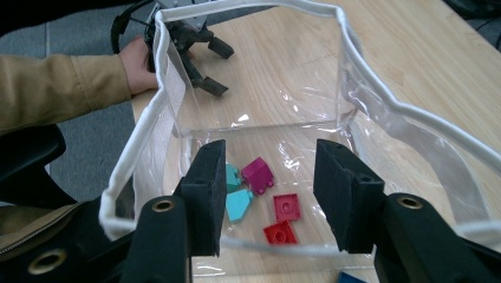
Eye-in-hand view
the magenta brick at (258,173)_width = 3.7 centimeters
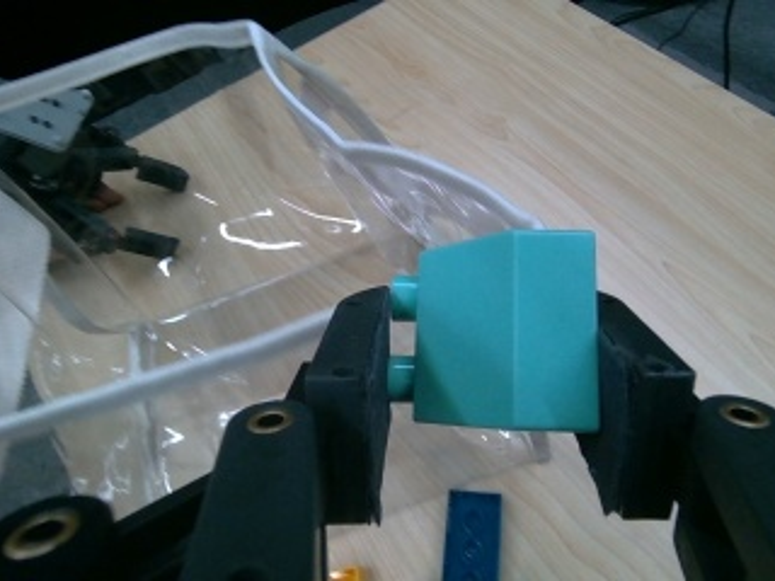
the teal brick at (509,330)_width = 3.2 centimeters
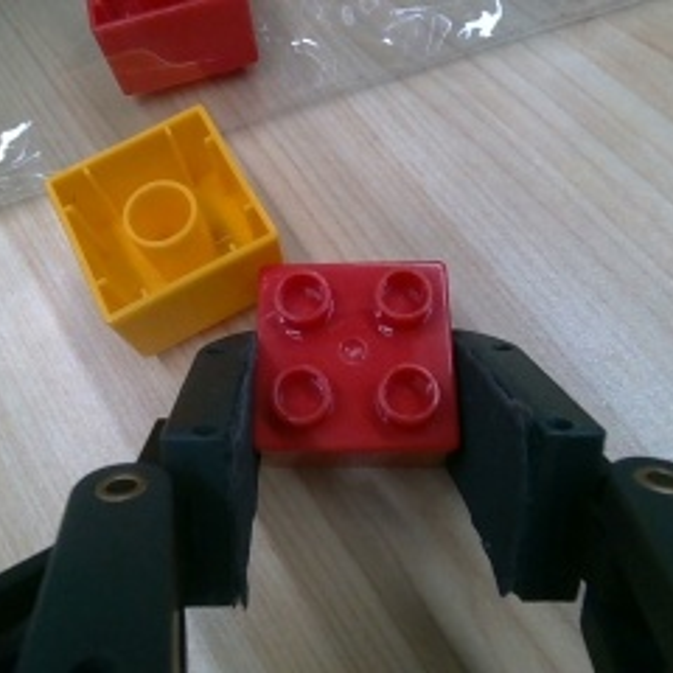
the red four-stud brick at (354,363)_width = 2.7 centimeters
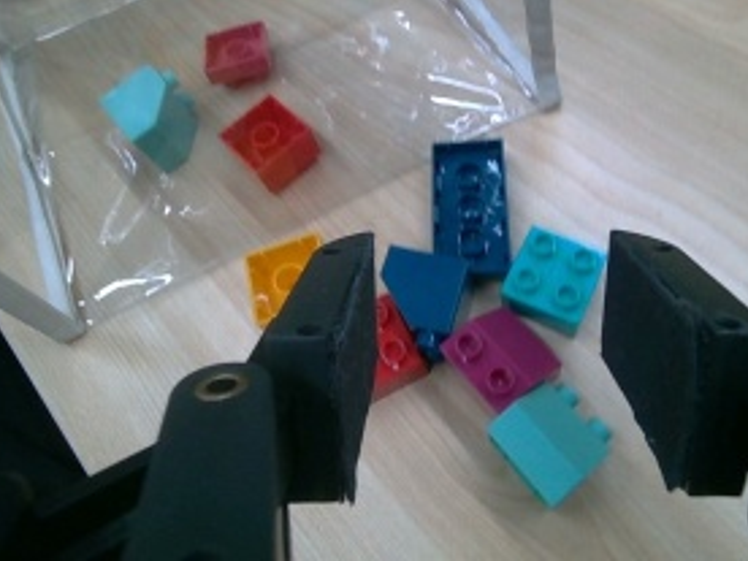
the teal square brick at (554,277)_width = 3.1 centimeters
